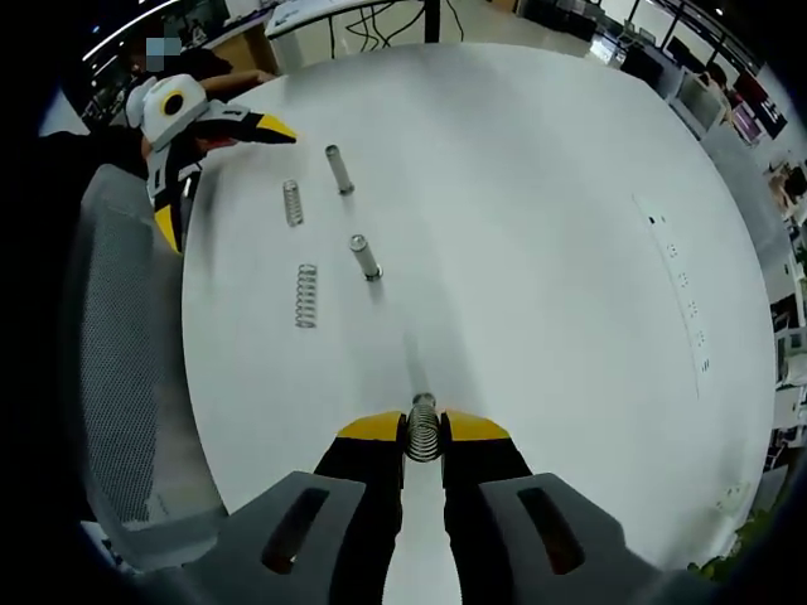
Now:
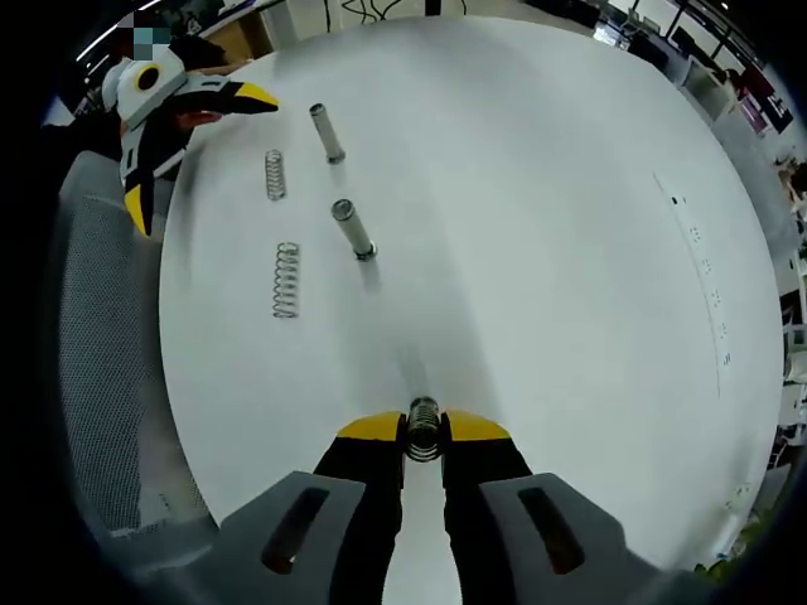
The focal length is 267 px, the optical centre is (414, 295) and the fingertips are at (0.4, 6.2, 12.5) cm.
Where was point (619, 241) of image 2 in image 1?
[598, 260]
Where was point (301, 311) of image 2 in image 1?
[318, 322]
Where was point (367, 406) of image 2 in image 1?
[372, 405]
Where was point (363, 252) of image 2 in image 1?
[371, 274]
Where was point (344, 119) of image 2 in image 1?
[351, 148]
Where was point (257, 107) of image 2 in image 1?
[277, 138]
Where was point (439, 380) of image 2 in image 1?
[437, 384]
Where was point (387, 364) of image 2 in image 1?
[390, 370]
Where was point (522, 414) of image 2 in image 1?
[514, 418]
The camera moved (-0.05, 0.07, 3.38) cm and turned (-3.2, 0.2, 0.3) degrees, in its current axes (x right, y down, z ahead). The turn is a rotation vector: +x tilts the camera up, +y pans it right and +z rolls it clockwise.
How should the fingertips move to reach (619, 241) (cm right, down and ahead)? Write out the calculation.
Match in image 1: (598, 260)
Lens distortion: too large to triangulate
Depth by eye: about 17.6 cm
Right of the camera: about 17.7 cm
Down from the camera: about -4.6 cm
Offset = (right, down, depth) - fingertips = (17.7, -4.6, 17.6) - (0.4, 6.2, 12.5) = (17.3, -10.8, 5.1) cm
Between the fingers? no
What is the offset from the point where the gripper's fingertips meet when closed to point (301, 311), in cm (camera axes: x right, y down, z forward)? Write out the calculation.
Match in image 1: (318, 322)
Lens distortion: too large to triangulate
Depth by eye: about 16.8 cm
Right of the camera: about -7.6 cm
Down from the camera: about 1.1 cm
Offset = (right, down, depth) - fingertips = (-7.6, 1.1, 16.8) - (0.4, 6.2, 12.5) = (-8.0, -5.1, 4.3) cm
Between the fingers? no
